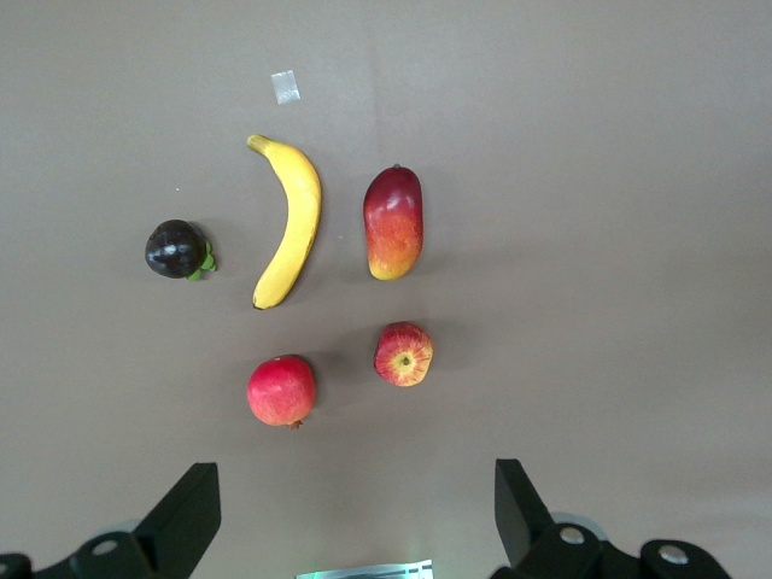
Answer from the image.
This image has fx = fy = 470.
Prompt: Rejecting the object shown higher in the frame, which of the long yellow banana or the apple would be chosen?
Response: the apple

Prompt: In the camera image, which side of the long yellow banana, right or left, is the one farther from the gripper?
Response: left

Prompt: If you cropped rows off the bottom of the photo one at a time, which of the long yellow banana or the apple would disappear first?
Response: the apple

